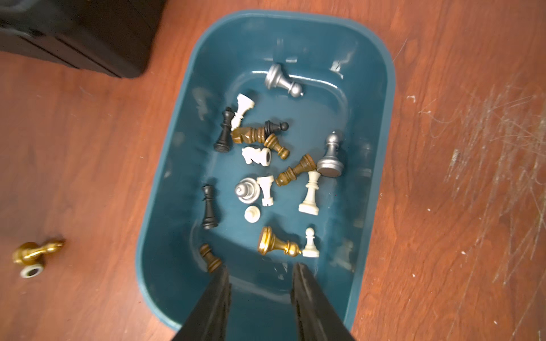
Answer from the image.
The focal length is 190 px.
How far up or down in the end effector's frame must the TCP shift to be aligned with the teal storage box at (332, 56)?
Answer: Move the gripper 3.8 inches up.
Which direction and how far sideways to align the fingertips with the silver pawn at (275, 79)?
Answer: Roughly 0.4 inches to the right.
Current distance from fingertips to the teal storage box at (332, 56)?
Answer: About 7.1 inches straight-line.
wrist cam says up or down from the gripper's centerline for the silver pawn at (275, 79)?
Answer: Move up in the image.
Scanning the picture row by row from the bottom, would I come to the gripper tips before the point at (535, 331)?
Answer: No.
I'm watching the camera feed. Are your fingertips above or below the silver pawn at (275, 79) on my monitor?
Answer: The fingertips appear below the silver pawn at (275, 79) in the shot.
